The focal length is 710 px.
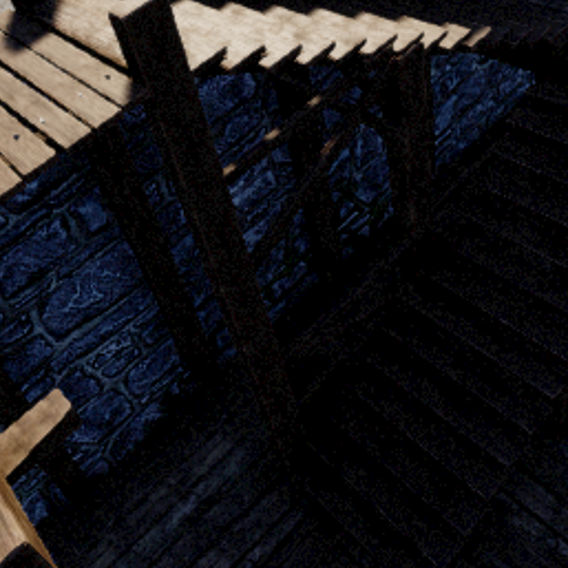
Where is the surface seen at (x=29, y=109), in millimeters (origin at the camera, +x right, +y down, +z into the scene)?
(-1636, -1118, 4240)

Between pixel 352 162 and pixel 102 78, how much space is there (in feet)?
19.3

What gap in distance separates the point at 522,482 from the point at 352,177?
4.00m

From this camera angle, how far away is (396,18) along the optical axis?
21.7ft

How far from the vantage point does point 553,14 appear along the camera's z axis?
867 centimetres

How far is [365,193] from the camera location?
10470 millimetres

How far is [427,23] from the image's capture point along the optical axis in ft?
22.5

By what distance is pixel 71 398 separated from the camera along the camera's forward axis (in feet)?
27.0

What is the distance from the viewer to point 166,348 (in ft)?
29.6

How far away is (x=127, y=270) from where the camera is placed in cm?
776

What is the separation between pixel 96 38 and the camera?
4579mm

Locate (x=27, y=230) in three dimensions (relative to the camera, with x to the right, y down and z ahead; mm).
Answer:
(-2448, -500, 6462)

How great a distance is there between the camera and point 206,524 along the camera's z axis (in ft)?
29.6

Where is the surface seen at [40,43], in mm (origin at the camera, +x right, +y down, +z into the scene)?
(-1766, -1750, 4727)
